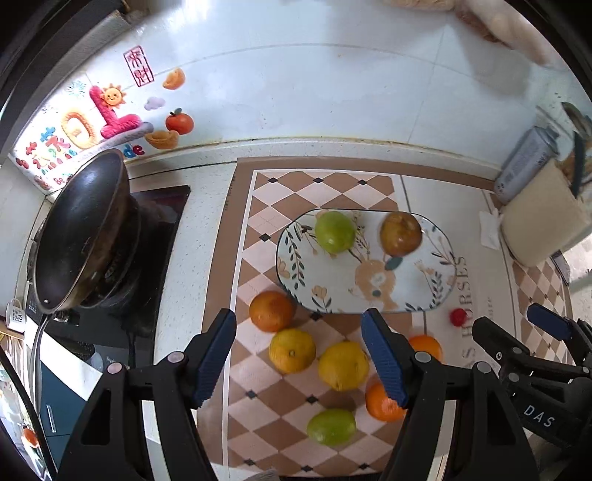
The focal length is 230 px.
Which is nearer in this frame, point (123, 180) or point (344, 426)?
point (344, 426)

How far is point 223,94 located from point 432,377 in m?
0.42

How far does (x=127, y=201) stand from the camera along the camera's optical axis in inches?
10.54

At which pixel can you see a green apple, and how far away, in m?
(334, 231), 0.294 m

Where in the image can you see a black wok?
[80, 229]

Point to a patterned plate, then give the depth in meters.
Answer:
(426, 292), 0.297 meters

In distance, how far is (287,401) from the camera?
0.850ft

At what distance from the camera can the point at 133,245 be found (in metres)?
0.30

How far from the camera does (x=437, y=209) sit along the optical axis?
36.7cm

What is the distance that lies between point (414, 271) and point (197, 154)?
462mm

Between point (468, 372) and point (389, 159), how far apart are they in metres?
0.43

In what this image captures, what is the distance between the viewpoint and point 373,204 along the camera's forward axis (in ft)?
1.23

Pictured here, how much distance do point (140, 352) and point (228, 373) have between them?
16.4 cm

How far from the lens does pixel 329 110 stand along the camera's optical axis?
1.084 feet

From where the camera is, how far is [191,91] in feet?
0.92

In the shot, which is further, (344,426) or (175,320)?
(175,320)

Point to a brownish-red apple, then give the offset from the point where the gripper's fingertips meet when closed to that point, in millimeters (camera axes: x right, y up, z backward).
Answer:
(400, 233), offset (138, 58, -152)

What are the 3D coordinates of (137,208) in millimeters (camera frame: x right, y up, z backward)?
(-292, 79, -334)

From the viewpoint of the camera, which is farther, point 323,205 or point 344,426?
point 323,205

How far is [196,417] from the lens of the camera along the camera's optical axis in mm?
246

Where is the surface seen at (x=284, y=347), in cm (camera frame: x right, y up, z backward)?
(-1.6, -11.0, -24.3)
